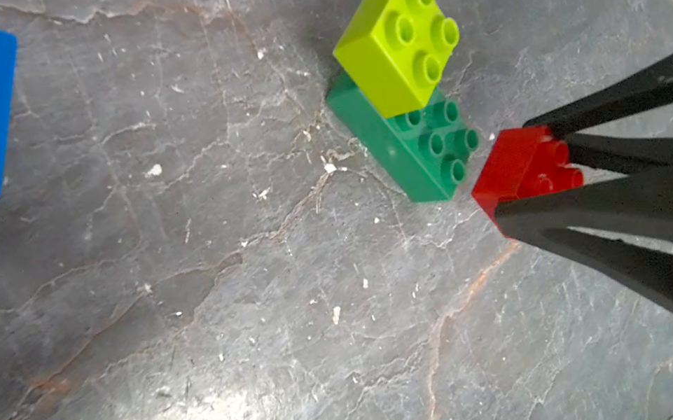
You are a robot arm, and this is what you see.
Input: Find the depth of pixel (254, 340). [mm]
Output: 163 mm
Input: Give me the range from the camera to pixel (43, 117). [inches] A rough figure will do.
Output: 5 in
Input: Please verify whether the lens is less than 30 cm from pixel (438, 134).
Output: yep
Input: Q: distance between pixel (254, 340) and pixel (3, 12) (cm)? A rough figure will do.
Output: 12 cm
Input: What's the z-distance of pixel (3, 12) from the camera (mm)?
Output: 116 mm
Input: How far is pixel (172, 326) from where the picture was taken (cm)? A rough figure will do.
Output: 14 cm
